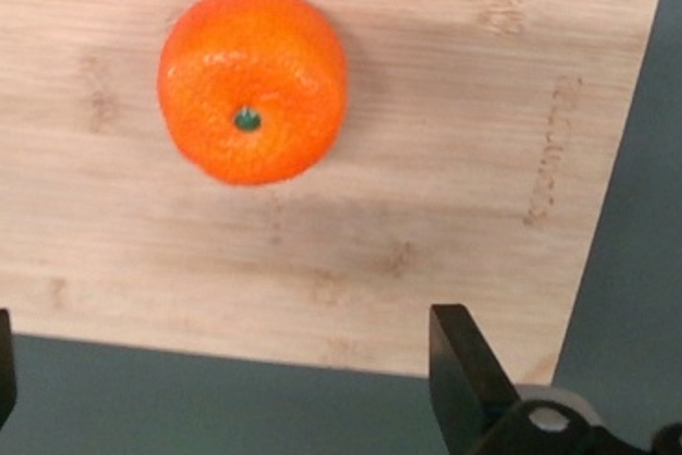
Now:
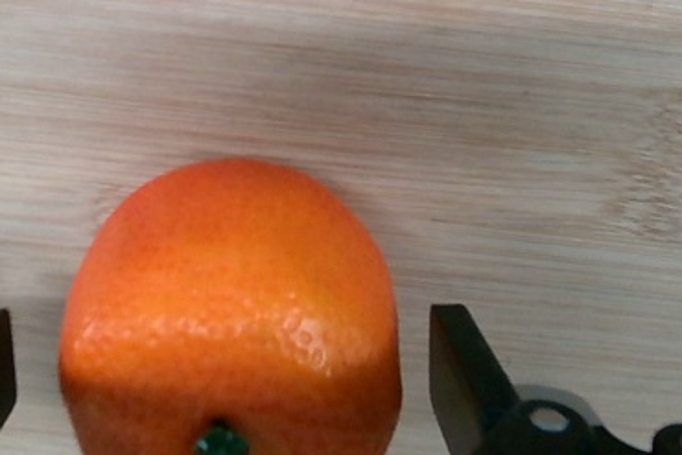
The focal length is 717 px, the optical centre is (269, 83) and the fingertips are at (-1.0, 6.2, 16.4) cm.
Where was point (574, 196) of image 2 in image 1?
[458, 10]
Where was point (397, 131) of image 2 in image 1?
out of view
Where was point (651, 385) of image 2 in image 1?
[514, 136]
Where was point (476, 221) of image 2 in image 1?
[399, 28]
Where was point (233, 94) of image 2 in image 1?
out of view
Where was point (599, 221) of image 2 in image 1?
[475, 27]
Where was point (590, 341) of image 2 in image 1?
[474, 107]
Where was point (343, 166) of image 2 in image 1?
out of view
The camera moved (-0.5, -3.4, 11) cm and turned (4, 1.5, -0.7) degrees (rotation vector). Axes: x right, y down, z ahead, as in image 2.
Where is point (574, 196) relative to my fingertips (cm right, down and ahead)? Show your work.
Match in image 1: (458, 10)
Lens distortion: small
Without the rotation = (458, 10) rotated by (-4, -1.5, 0.7) degrees = (438, 63)
Disparity in x = 438 - 574 = -136 px
Pixels from centre = 438 - 269 = 169 px
Depth = (focal length * move right - pixels from centre * move ahead) / disparity = (717 * (-0.5) - 169 * 11) / (-136) = (-358.5 - 1859) / (-136) = -2217.5 / (-136) = 16.3 cm
Right of the camera = (x - centre x) * depth / focal length = (574 - 269) * 16.3 / 717 = 6.9 cm
Down from the camera = (y - centre y) * depth / focal length = (196 - 83) * 16.3 / 717 = 2.6 cm
Offset = (right, down, depth) - fingertips = (6.9, 2.6, 16.3) - (-1.0, 6.2, 16.4) = (7.9, -3.6, -0.1) cm
Between the fingers? no
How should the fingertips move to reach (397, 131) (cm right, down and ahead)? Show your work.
Match in image 1: out of view, so can't triangulate
Depth by eye: about 16.2 cm
Right of the camera = (x - centre x) * depth / focal length = (397 - 269) * 16.2 / 717 = 2.9 cm
Down from the camera = (y - centre y) * depth / focal length = (131 - 83) * 16.2 / 717 = 1.1 cm
Offset = (right, down, depth) - fingertips = (2.9, 1.1, 16.2) - (-1.0, 6.2, 16.4) = (3.9, -5.1, -0.2) cm
Between the fingers? no
